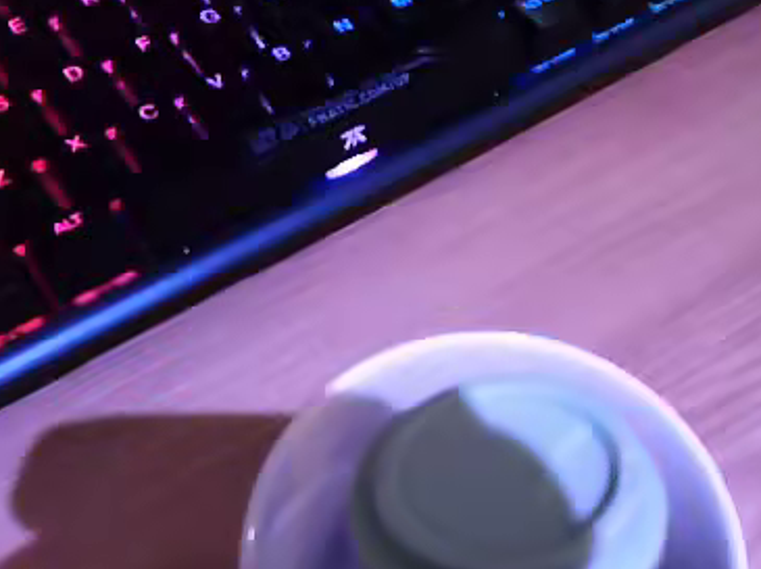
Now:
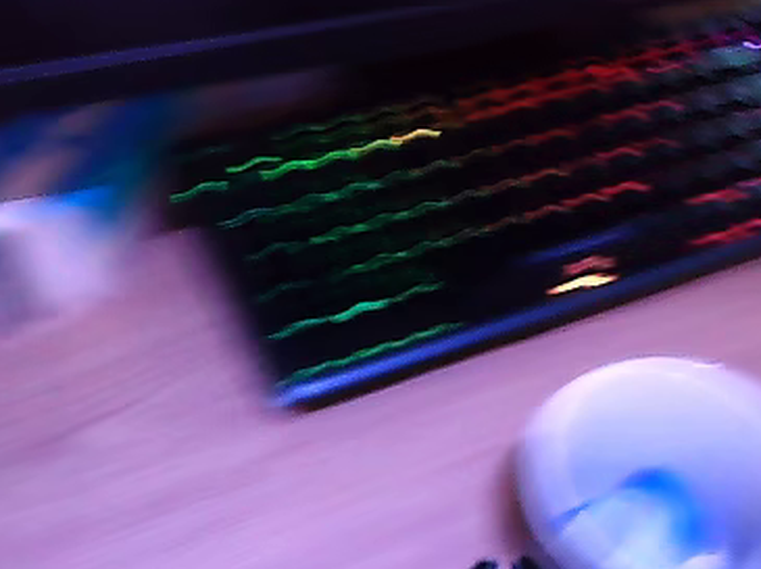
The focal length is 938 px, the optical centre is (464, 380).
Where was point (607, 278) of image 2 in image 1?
[382, 156]
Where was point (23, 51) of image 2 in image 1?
out of view
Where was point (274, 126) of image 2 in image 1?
out of view
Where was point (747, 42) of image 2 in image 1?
out of view
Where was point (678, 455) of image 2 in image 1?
hidden
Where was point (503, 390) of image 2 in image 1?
[250, 352]
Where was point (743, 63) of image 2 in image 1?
out of view
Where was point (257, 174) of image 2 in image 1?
out of view
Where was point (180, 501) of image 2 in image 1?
out of view
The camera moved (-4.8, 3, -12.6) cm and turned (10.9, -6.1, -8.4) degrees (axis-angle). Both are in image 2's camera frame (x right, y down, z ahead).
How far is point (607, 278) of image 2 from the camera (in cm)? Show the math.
Match in image 1: (382, 156)
Lens distortion: small
Without the rotation = (382, 156) rotated by (-10.9, 6.1, 8.4) degrees = (503, 336)
Parallax in x = 503 - 607 = -104 px
Pixels from centre = 503 - 464 = 39 px
Depth = (focal length × move right - pixels from centre × move ahead) / parallax = (938 × (-4.8) - 39 × (-12.6)) / (-104) = (-4502.4 - (-491.4)) / (-104) = -4011 / (-104) = 38.6 cm
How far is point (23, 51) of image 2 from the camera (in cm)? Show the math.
Match in image 1: out of view, so can't triangulate
Depth ≈ 27.5 cm
